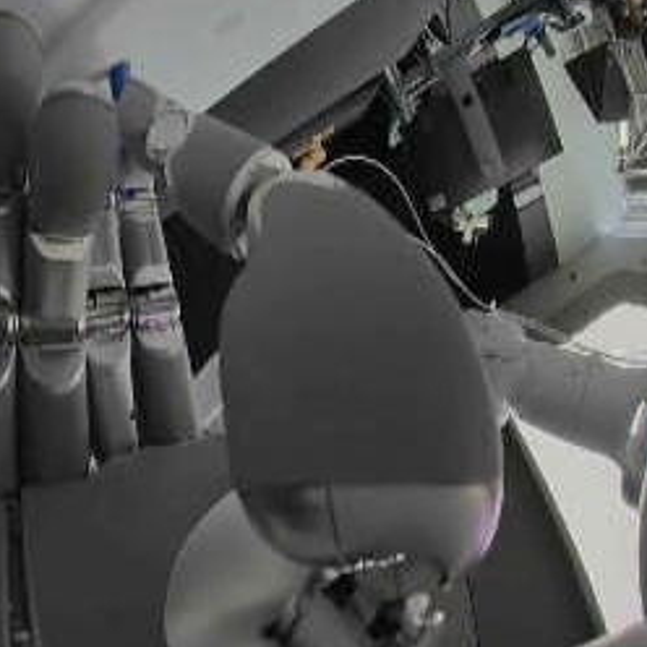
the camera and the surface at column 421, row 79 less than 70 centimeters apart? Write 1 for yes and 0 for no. 0
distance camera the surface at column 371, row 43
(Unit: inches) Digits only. 13.5
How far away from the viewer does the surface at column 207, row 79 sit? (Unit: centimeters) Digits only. 16.6
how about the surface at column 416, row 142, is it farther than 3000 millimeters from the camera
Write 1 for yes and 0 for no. 0
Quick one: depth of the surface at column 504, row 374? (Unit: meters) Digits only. 0.426
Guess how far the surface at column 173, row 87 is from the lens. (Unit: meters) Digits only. 0.147
